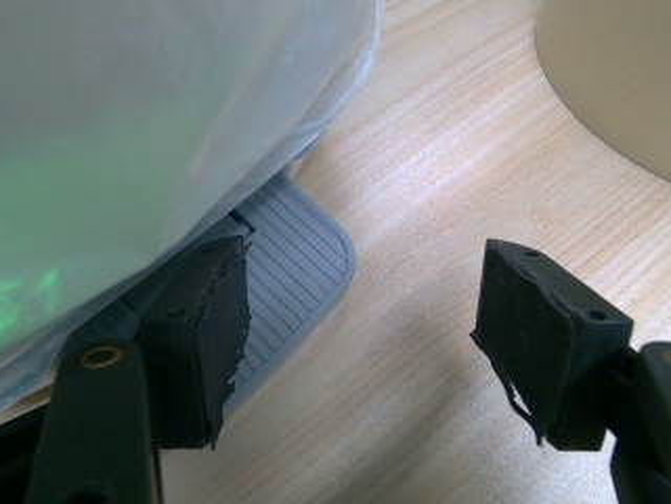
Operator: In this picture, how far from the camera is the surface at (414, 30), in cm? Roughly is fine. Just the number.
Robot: 18
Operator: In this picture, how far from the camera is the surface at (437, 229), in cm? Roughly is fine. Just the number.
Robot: 13
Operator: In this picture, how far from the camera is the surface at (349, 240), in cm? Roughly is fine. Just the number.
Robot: 12
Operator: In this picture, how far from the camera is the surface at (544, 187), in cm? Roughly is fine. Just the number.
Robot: 14
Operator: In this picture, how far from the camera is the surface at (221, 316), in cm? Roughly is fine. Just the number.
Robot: 8
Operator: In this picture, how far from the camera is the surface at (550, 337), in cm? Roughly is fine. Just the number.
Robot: 7
